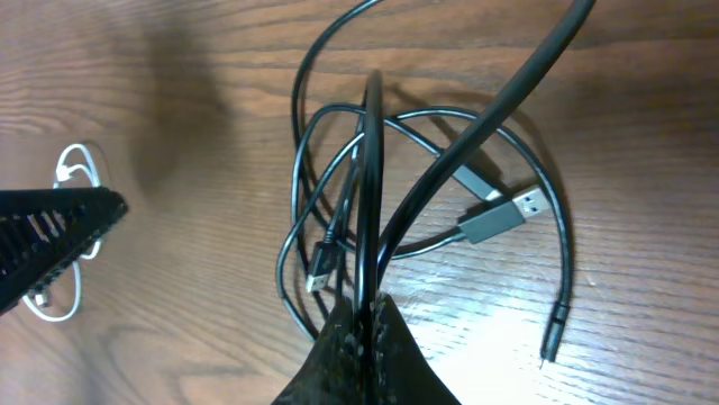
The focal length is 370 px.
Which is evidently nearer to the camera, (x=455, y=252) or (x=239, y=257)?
(x=455, y=252)

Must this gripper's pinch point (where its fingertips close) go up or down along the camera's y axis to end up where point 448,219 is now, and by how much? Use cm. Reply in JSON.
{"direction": "up", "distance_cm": 2.5}

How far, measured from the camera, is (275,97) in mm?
241

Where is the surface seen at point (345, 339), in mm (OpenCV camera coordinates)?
(-2, 28, 73)

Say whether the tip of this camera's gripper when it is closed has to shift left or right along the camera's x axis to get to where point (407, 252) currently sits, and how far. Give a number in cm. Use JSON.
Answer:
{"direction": "right", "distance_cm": 2.8}

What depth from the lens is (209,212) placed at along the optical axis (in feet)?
0.909

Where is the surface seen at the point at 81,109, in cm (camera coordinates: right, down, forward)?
(-28.1, -9.3, 37.0)

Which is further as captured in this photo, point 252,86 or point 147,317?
point 147,317

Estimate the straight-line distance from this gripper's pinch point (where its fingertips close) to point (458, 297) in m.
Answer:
0.106

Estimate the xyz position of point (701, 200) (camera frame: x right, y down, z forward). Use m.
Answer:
(0.132, 0.000, 0.138)

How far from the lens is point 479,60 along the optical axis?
177 millimetres

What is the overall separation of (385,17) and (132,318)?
1.105 ft

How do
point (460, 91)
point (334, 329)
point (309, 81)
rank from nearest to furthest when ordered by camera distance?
point (334, 329)
point (460, 91)
point (309, 81)

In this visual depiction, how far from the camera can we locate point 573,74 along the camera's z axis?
0.158m

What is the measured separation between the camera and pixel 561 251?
160 millimetres

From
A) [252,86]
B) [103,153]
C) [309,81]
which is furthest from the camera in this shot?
[103,153]

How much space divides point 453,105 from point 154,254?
276 mm

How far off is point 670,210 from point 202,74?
0.963ft

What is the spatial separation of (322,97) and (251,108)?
0.198 feet

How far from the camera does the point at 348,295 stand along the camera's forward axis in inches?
8.59

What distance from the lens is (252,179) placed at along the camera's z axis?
0.254 metres

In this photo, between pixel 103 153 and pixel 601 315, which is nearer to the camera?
pixel 601 315

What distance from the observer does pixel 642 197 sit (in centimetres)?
14.7

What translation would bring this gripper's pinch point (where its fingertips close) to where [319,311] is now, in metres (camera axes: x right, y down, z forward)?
(-0.023, 0.034, 0.134)

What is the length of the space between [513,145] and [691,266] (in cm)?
8.1

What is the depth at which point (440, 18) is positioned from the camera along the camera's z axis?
186mm
